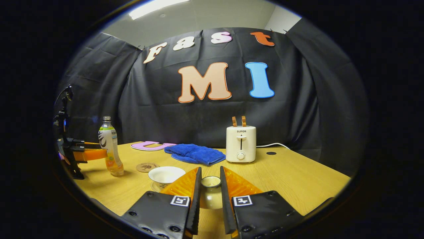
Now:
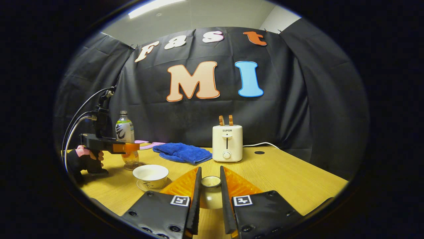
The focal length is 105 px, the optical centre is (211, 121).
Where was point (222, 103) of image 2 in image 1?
[234, 104]
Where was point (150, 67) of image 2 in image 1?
[160, 68]
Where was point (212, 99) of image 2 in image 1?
[224, 100]
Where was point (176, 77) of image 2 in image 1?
[187, 79]
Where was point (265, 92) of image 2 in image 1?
[276, 93]
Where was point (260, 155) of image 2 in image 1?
[272, 156]
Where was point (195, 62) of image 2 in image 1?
[206, 63]
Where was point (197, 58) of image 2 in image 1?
[208, 60]
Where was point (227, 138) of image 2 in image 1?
[241, 139]
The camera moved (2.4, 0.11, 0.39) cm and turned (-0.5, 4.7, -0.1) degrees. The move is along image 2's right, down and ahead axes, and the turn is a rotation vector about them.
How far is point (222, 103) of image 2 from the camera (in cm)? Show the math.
In image 1: (234, 104)
Lens distortion: small
Without the rotation = (234, 104) rotated by (0.5, -4.7, 0.1) degrees = (225, 103)
Disparity in x = 225 - 222 = 3 px, too small to triangulate
Estimated depth ≈ 68.5 cm
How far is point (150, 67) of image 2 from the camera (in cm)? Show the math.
In image 1: (160, 68)
Lens distortion: too large to triangulate
Estimated depth ≈ 76.8 cm
